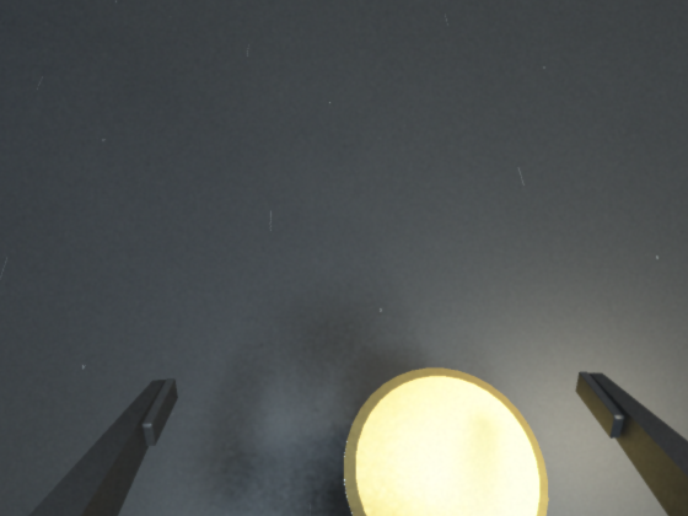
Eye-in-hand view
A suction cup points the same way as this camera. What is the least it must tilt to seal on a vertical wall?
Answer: about 63°
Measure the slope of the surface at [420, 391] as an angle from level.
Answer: about 0°
